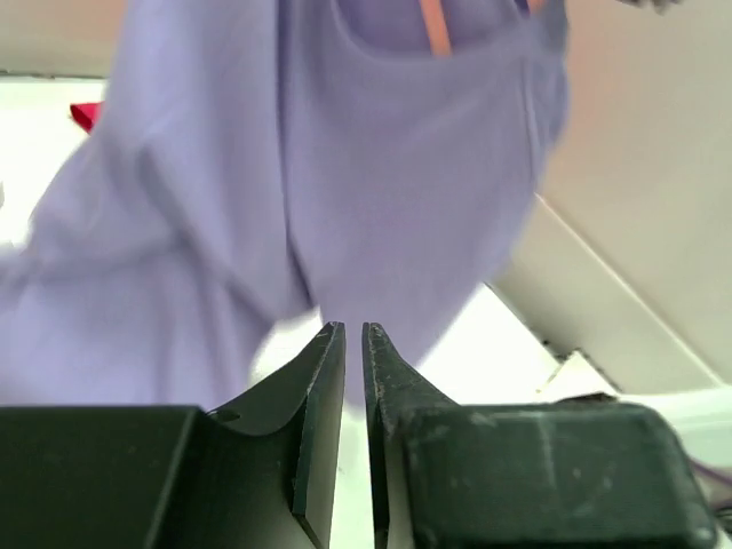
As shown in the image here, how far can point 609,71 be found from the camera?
0.60 meters

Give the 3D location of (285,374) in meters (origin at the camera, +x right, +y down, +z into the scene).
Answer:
(-0.018, 0.020, 0.096)

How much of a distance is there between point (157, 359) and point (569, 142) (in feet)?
2.04

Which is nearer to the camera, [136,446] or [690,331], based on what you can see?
[136,446]

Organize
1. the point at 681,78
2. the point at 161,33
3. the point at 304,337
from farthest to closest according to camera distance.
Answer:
the point at 681,78, the point at 304,337, the point at 161,33

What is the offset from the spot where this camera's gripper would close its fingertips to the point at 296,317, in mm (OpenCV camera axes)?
(-43, 8, 150)

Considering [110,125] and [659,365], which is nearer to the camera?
[110,125]

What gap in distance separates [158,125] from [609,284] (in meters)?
0.65

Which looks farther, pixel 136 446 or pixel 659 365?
pixel 659 365

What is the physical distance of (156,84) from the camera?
0.815ft

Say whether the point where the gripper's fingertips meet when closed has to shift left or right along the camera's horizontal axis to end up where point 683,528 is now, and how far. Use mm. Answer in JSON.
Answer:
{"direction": "right", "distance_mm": 26}

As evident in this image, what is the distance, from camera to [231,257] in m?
0.28

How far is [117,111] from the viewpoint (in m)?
0.25

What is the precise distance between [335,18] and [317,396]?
9.38 inches

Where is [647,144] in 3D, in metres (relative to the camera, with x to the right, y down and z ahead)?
(0.374, -0.183, 0.594)

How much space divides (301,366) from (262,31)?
0.728 feet

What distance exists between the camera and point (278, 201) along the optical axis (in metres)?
0.28

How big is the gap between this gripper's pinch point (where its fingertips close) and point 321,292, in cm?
14.5

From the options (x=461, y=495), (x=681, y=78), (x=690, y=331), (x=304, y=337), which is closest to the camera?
(x=461, y=495)

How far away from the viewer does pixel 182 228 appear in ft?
0.92

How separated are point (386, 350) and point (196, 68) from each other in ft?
0.74

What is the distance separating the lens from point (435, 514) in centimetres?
3.0

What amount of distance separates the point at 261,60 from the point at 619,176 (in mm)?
559

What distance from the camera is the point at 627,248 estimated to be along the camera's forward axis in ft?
2.13

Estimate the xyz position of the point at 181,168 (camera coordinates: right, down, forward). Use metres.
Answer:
(-0.111, -0.066, 0.262)

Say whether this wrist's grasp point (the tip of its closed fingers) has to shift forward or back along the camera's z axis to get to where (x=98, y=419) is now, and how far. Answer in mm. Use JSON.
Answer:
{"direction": "back", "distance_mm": 116}

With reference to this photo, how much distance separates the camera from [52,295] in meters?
0.30
